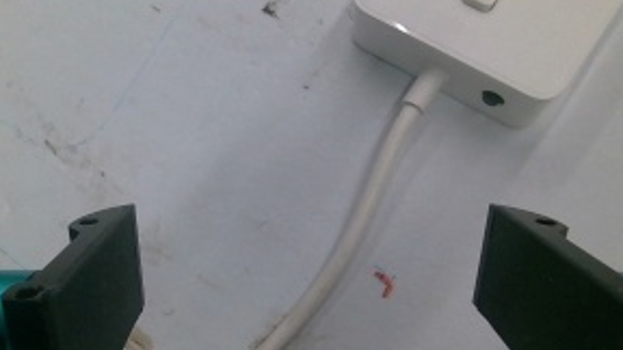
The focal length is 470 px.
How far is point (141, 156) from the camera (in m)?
0.223
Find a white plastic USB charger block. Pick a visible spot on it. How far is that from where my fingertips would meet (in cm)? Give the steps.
Where the fingertips would meet: pixel (308, 260), depth ~ 11.4 cm
White plastic USB charger block: pixel (505, 27), depth ~ 16.9 cm
Forward = object depth - fingertip depth = 16.9 - 11.4 = 5.5 cm
Right of the fingertips ~ 7.6 cm
Down from the fingertips ~ -8.1 cm
Straight-line distance = sqrt(forward**2 + right**2 + down**2) = sqrt(5.5**2 + 7.6**2 + (-8.1)**2) = 12.4 cm
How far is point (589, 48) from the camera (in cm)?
16.3
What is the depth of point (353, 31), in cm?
21.0
